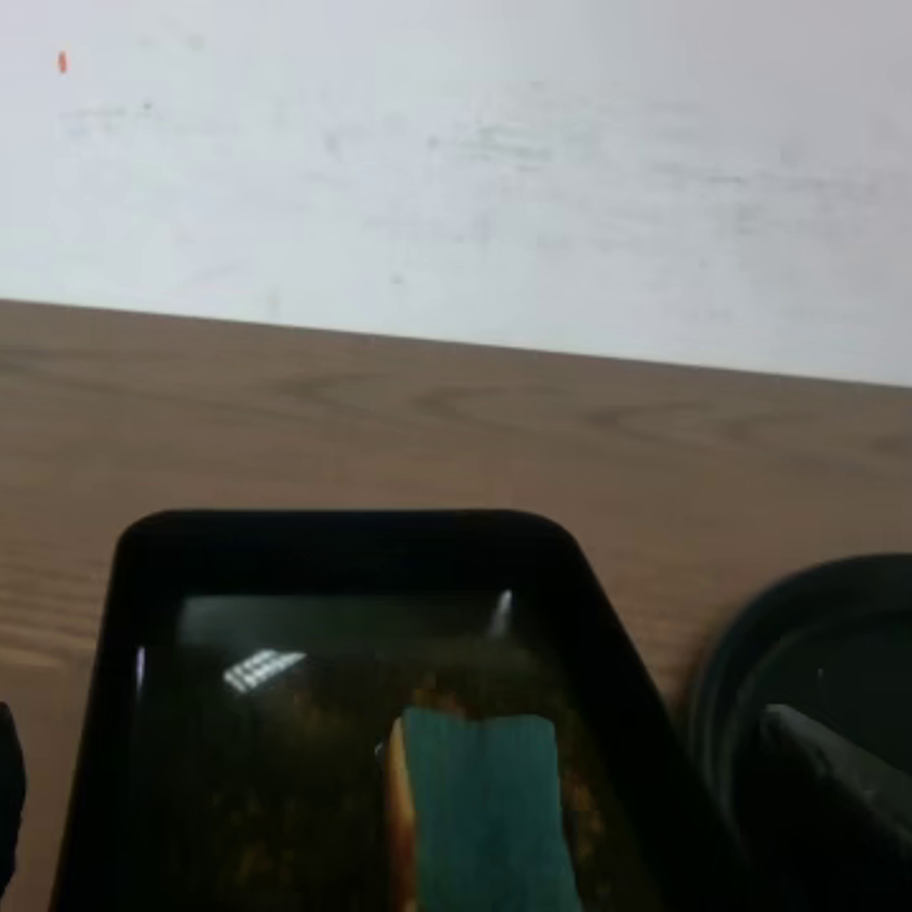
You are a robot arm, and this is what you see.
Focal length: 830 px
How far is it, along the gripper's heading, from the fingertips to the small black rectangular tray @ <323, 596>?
22.2 centimeters

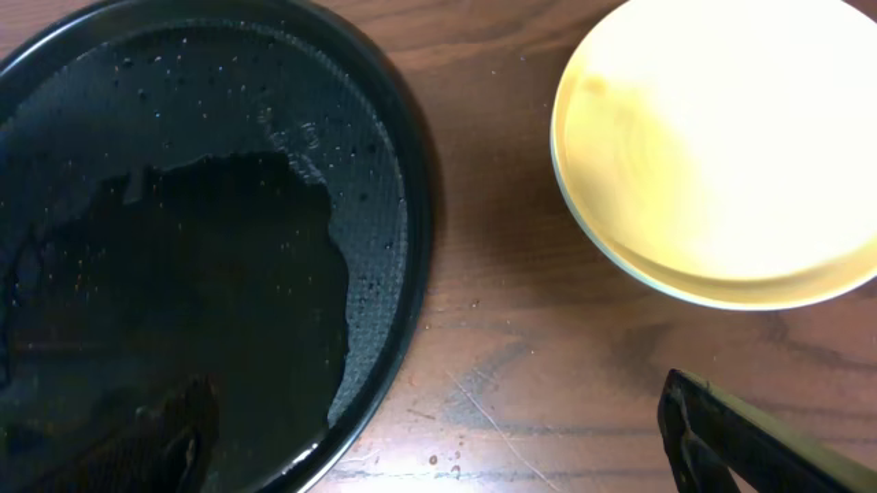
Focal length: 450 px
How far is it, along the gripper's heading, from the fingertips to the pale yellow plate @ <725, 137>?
18.9 centimeters

